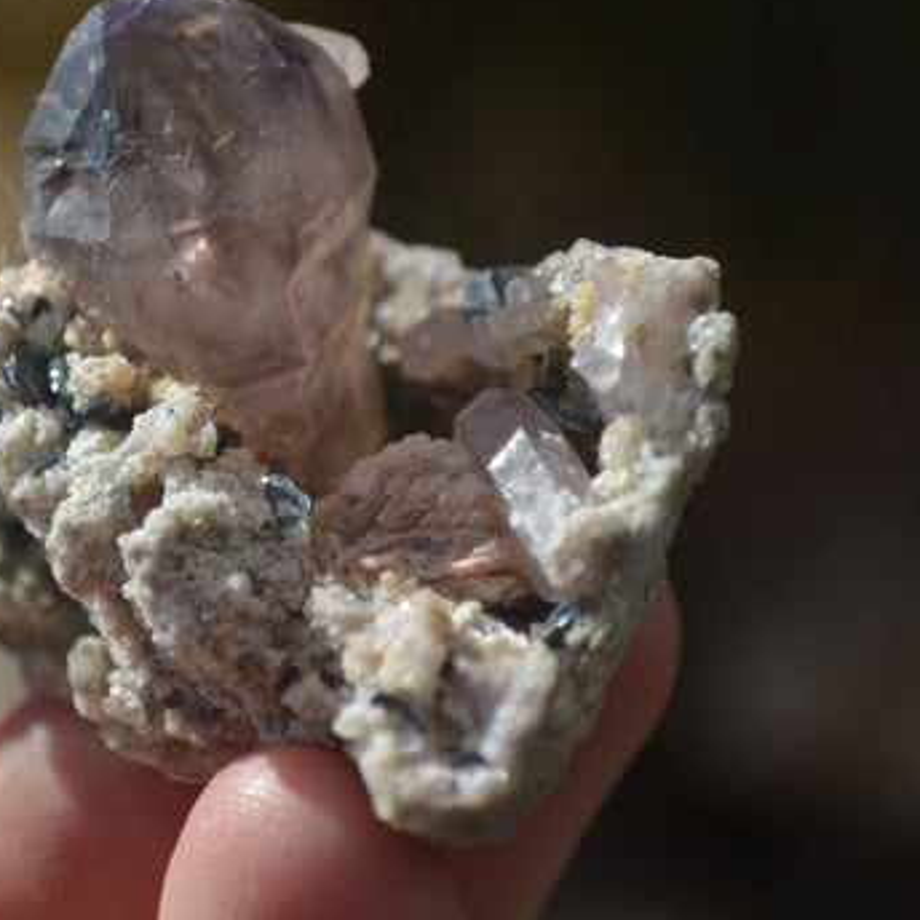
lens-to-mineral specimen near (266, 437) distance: 0.127 m
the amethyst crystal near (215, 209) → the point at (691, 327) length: 0.026 m
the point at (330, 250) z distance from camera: 0.126 m
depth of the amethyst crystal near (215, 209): 0.121 m
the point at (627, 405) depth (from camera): 0.116 m
